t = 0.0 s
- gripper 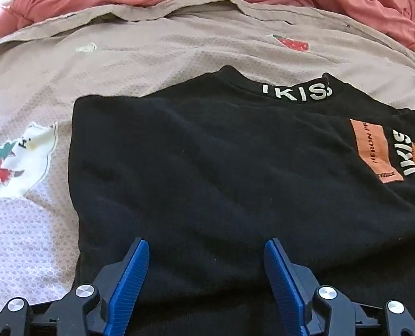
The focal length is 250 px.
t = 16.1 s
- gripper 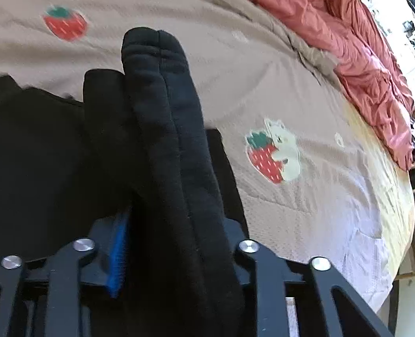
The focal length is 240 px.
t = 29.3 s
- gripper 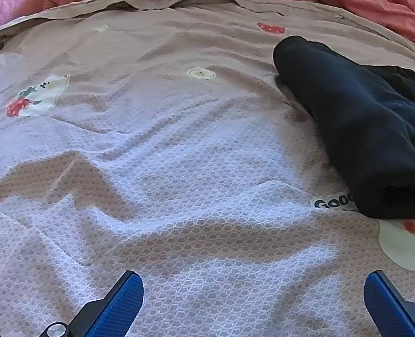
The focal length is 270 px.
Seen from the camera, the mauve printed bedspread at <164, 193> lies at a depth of 19 centimetres.
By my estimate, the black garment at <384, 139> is 16 centimetres from the camera.
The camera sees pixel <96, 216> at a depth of 17 centimetres.
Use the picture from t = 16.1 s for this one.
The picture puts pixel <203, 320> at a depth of 7 centimetres.
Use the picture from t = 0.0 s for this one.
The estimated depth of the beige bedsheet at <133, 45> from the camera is 31 centimetres.
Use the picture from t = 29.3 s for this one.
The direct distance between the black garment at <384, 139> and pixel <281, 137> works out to 10 centimetres.
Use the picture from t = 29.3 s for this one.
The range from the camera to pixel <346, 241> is 16 centimetres.
